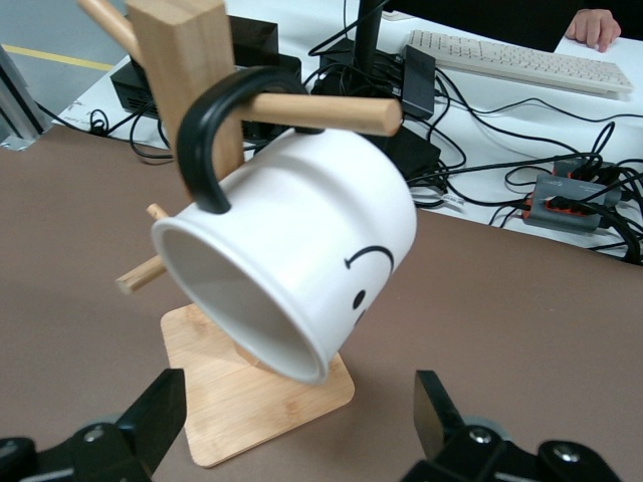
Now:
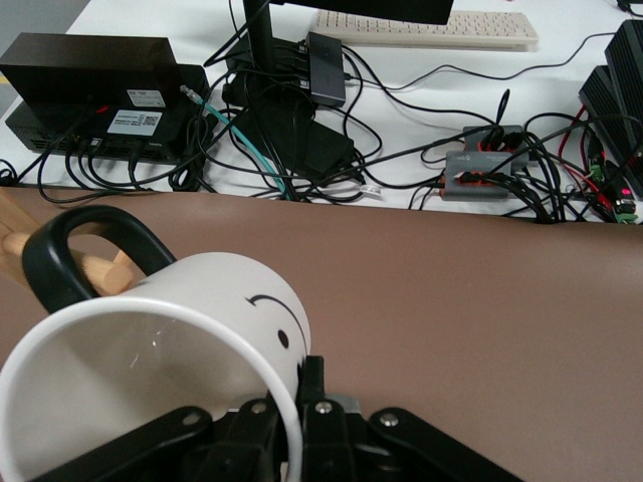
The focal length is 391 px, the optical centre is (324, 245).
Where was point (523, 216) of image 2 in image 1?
[610, 253]
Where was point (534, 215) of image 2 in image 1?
[623, 254]
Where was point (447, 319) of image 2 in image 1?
[526, 340]
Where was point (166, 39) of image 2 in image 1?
[275, 25]
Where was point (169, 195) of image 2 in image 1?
hidden
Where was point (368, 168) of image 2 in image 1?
[450, 180]
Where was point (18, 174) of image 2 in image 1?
[109, 127]
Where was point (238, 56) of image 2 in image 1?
[335, 56]
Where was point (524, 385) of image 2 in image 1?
[611, 426]
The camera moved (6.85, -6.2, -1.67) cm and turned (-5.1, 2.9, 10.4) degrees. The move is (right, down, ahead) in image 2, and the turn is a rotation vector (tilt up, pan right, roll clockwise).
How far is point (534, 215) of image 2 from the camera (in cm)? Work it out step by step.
Match in image 1: (623, 254)
Lens distortion: small
Without the rotation = (623, 254) rotated by (5.1, -2.9, -10.4) degrees = (589, 169)
Shift in x = 589 - 534 = 55 px
Pixels from centre = 589 - 324 = 265 px
Depth = (focal length * move right - pixels from centre * move ahead) / shift = (391 * 6.85 - 265 * (-1.67)) / 55 = (2678.35 - (-442.55)) / 55 = 3120.9 / 55 = 56.7 cm
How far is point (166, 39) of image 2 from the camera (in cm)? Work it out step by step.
Match in image 1: (275, 25)
Lens distortion: small
Without the rotation = (275, 25) rotated by (5.1, -2.9, -10.4) degrees = (207, -10)
Shift in y = -10 - 39 = -49 px
Pixels from centre = -10 - 245 = -255 px
Depth = (focal length * move down - pixels from centre * move ahead) / shift = (391 * (-6.2) - (-255) * (-1.67)) / (-49) = (-2424.2 - 425.85) / (-49) = -2850.05 / (-49) = 58.2 cm
